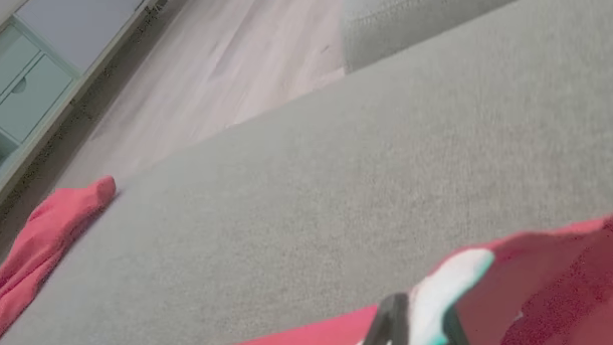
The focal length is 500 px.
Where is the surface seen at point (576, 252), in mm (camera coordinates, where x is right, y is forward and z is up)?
(79, 134, -22)

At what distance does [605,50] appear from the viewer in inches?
8.92

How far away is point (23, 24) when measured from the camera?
234.9 centimetres

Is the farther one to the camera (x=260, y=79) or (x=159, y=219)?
(x=260, y=79)

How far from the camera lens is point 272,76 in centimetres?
162.8

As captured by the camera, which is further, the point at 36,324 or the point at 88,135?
the point at 88,135

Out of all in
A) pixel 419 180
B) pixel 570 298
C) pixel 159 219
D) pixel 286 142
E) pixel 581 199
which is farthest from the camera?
pixel 159 219

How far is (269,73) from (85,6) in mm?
1371

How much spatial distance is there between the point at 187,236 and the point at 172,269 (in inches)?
1.10

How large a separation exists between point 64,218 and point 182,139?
123.5 cm

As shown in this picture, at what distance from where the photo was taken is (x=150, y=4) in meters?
2.962

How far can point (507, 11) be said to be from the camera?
33.3cm

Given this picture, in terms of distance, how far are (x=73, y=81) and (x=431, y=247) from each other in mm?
2511

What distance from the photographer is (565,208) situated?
0.577 ft

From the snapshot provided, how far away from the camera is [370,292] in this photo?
0.686ft

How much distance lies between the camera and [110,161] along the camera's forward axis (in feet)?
6.664

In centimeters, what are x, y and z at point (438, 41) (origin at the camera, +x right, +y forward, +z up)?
(9.3, 35.9, 9.2)

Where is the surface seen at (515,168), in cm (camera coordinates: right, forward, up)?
(8.9, 20.7, 0.3)

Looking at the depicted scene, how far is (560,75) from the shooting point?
233 millimetres

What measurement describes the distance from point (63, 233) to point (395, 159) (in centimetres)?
36.4

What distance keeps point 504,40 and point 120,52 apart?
125.00 inches

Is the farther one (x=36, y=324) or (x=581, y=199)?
(x=36, y=324)

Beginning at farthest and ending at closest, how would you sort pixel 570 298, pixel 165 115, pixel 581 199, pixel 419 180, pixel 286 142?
pixel 165 115, pixel 286 142, pixel 419 180, pixel 581 199, pixel 570 298
